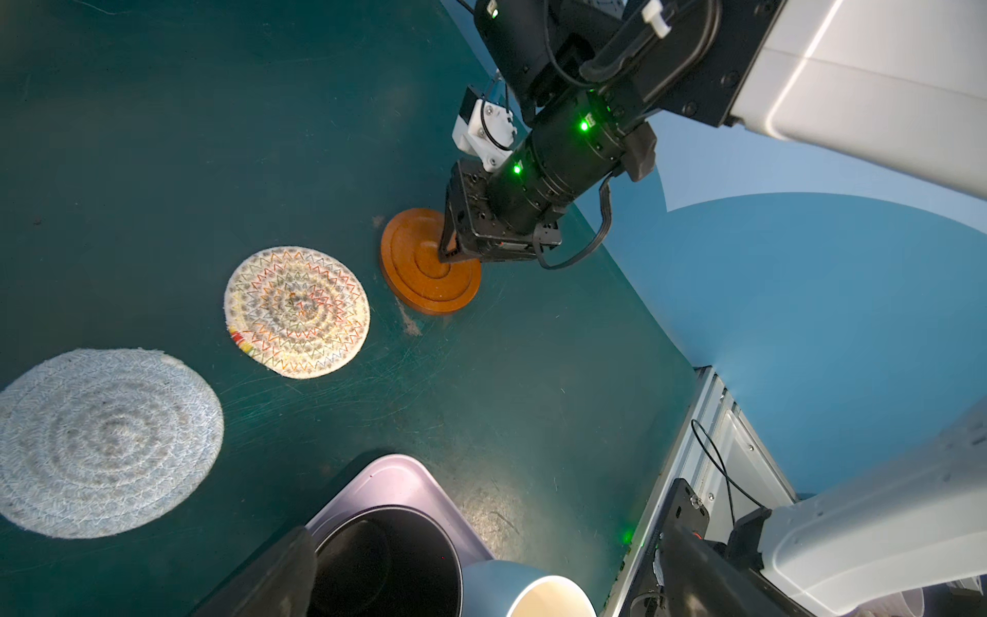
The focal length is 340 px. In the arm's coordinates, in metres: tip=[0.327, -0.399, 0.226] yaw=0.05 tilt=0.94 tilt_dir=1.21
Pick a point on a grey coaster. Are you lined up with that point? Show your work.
Grey coaster: pixel (111, 420)
Spot straight below the gripper: (380, 513)
Offset right in the picture ≈ -0.147 m
Offset up in the picture ≈ 0.048 m
Picture right, in the arm's axes = (cos(yaw), sin(yaw)) = (cos(0.05), sin(0.05)) = (0.999, 0.050)
Picture up, in the arm's axes = (-sin(yaw), cos(yaw)) = (-0.050, 0.999)
Move = offset right * picture right + offset up * picture up = -0.147 * (0.999, 0.050) + 0.048 * (-0.050, 0.999) = (-0.149, 0.041) m
New position = tip + move = (0.327, -0.399) + (-0.149, 0.041) = (0.178, -0.358) m
Distance to move = sqrt((-0.149)^2 + 0.041^2) = 0.155 m
Lined up (within 0.02 m)? 0.155 >= 0.02, so no
